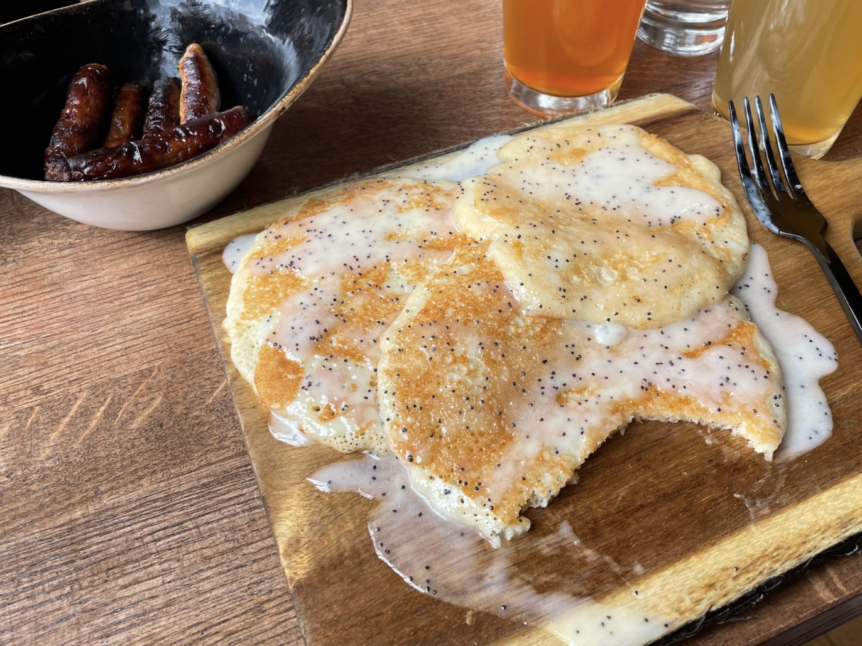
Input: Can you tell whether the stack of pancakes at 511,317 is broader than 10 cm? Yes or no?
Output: Yes.
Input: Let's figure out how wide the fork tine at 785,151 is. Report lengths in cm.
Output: 0.4
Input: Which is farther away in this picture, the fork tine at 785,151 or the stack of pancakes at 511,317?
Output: fork tine
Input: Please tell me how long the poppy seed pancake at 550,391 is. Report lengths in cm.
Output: 12.7
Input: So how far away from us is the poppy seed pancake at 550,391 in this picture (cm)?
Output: 28.1
